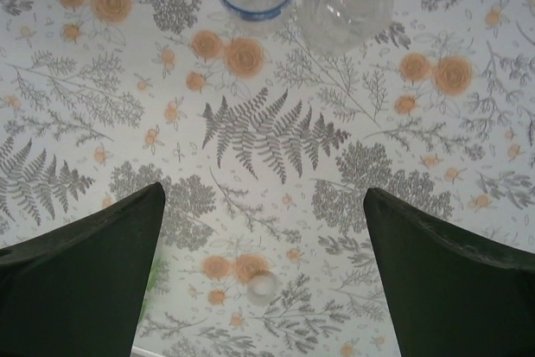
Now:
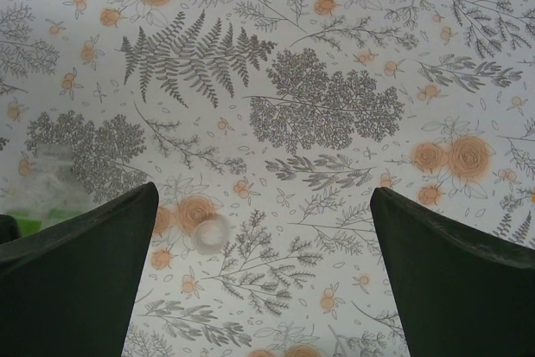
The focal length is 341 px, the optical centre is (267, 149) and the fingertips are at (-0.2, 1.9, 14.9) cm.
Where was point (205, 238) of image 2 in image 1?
[256, 288]
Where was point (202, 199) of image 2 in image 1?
[258, 258]
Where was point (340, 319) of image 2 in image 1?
out of view
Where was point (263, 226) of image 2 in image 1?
[305, 287]
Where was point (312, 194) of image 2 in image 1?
[353, 270]
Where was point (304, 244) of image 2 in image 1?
[337, 306]
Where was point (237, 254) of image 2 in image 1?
[280, 304]
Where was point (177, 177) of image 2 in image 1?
[239, 237]
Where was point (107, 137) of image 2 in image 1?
[182, 192]
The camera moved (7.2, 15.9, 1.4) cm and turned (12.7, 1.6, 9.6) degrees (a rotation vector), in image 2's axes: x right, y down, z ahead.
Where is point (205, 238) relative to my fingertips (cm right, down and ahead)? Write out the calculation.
Match in image 1: (256, 288)
Lens distortion: small
With the camera's turn undone = (256, 288) rotated by (-12.7, -1.6, -9.6) degrees = (278, 387)
Disparity in y = 387 - 238 = 149 px
Pixels from centre = 387 - 149 = 238 px
Depth = (focal length * move down - pixels from centre * move ahead) / disparity = (341 * 15.9 - 238 * 1.4) / 149 = (5421.9 - 333.2) / 149 = 5088.7 / 149 = 34.2 cm
Right of the camera = (x - centre x) * depth / focal length = (205 - 267) * 34.2 / 341 = -6.2 cm
Down from the camera = (y - centre y) * depth / focal length = (238 - 149) * 34.2 / 341 = 8.9 cm
From the fingertips = (right, down, depth) - fingertips = (-6.2, 8.9, 34.2) - (-0.2, 1.9, 14.9) = (-6.0, 7.0, 19.3) cm
Is that point where the fingertips would close? no
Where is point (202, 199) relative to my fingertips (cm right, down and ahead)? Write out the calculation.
Match in image 1: (258, 258)
Lens distortion: small
With the camera's turn undone = (258, 258) rotated by (-12.7, -1.6, -9.6) degrees = (274, 350)
Disparity in y = 350 - 199 = 151 px
Pixels from centre = 350 - 149 = 201 px
Depth = (focal length * move down - pixels from centre * move ahead) / disparity = (341 * 15.9 - 201 * 1.4) / 151 = (5421.9 - 281.4) / 151 = 5140.5 / 151 = 34.0 cm
Right of the camera = (x - centre x) * depth / focal length = (202 - 267) * 34.0 / 341 = -6.5 cm
Down from the camera = (y - centre y) * depth / focal length = (199 - 149) * 34.0 / 341 = 5.0 cm
From the fingertips = (right, down, depth) - fingertips = (-6.5, 5.0, 34.0) - (-0.2, 1.9, 14.9) = (-6.3, 3.1, 19.1) cm
Is that point where the fingertips would close? no
